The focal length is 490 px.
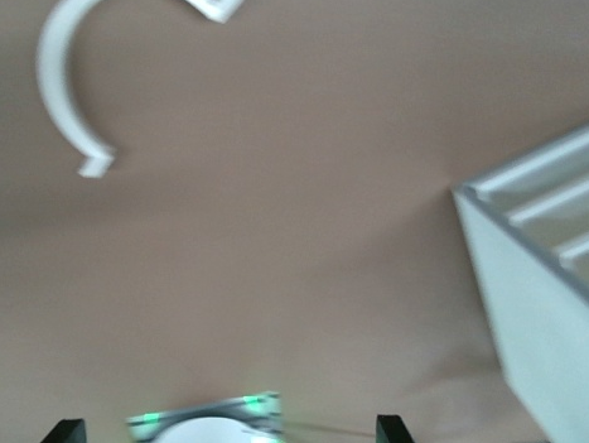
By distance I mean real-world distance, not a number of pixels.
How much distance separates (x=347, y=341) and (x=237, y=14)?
0.403 m

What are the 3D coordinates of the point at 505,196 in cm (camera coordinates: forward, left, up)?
(52.8, -22.1, 2.6)

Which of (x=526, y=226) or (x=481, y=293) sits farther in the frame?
(x=481, y=293)

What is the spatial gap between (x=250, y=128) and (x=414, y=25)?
0.561 feet

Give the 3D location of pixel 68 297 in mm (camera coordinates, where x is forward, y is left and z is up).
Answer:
(499, 239, -80)

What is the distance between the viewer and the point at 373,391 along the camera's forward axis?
0.678 meters

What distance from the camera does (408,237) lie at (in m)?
0.559

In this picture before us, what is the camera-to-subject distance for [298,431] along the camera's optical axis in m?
0.685

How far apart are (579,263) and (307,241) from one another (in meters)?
0.251

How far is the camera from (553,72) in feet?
1.633

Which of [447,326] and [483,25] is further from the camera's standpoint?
[447,326]

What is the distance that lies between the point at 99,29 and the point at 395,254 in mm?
377

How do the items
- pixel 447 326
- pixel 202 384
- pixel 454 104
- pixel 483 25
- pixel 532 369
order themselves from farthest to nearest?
1. pixel 447 326
2. pixel 202 384
3. pixel 532 369
4. pixel 454 104
5. pixel 483 25

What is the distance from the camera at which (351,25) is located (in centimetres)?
43.3

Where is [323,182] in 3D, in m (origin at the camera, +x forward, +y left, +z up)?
(0.501, -0.029, 0.039)

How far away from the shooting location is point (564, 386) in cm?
48.5

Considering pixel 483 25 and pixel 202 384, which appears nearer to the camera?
pixel 483 25

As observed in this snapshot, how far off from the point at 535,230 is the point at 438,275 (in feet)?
0.510

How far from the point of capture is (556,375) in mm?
496

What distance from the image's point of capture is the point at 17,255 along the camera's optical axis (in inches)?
18.25

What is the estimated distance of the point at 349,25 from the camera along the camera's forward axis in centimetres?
43.3

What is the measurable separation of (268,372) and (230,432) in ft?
0.325

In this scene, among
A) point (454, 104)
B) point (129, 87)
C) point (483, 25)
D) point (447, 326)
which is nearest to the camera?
point (129, 87)
